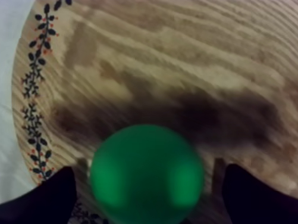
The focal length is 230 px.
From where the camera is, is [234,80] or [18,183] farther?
[18,183]

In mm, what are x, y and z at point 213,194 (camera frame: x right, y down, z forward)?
(51, 64, 169)

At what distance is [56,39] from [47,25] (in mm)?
17

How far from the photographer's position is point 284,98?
152 mm

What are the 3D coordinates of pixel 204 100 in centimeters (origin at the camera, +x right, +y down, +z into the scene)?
(4.0, -0.8, 16.4)

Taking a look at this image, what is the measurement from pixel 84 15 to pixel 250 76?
5.42 inches

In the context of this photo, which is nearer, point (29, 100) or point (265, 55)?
point (265, 55)

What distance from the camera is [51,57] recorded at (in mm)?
179

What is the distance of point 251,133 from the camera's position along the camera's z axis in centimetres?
16.0

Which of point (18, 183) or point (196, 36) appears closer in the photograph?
point (196, 36)

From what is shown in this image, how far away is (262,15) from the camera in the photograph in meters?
0.146

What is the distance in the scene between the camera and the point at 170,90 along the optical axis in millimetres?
167

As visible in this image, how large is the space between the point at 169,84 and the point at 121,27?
58 millimetres

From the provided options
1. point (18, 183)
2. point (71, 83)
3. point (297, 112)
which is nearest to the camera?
point (297, 112)

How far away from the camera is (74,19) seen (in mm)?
172

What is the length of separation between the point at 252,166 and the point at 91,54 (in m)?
0.154

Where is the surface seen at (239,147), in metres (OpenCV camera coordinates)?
(0.069, 0.027, 0.163)

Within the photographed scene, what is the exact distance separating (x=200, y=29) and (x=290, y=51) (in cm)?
7.2

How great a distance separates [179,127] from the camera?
6.63 inches

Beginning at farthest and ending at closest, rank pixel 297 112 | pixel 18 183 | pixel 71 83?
pixel 18 183 → pixel 71 83 → pixel 297 112

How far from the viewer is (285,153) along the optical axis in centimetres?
15.6

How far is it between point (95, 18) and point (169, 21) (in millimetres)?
59

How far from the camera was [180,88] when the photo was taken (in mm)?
166
